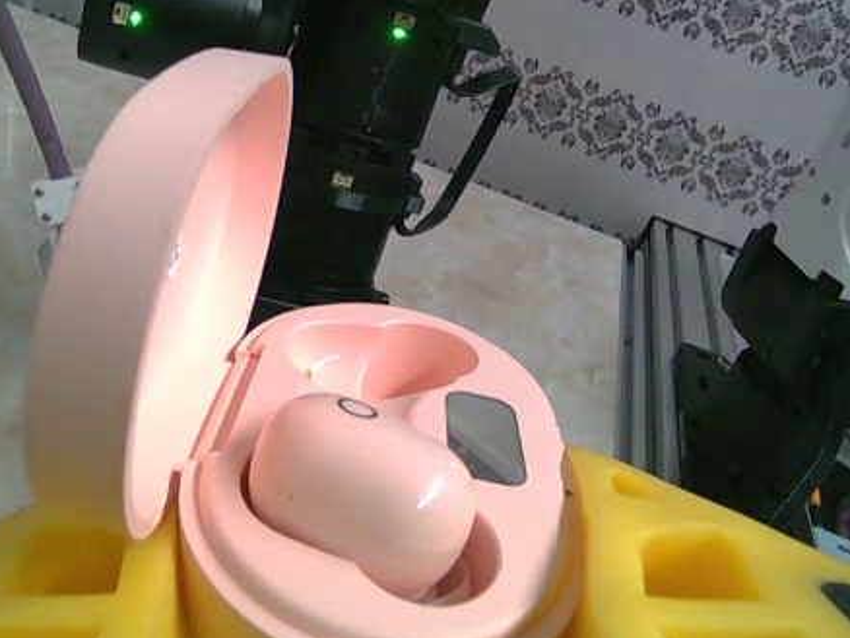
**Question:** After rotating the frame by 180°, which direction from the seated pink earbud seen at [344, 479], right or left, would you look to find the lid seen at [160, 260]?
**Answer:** right

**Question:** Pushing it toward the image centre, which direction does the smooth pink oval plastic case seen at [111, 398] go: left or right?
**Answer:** right

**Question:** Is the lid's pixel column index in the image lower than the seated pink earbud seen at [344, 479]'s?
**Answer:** yes

